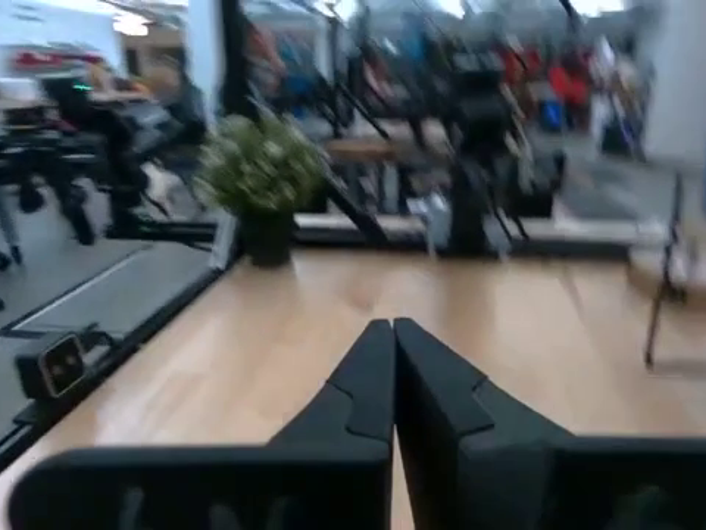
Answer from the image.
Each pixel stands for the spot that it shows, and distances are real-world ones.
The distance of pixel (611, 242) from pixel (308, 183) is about 478 mm.
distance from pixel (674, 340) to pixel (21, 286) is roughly 2995 mm
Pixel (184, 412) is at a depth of 403 mm.
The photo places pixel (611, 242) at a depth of 742 mm.
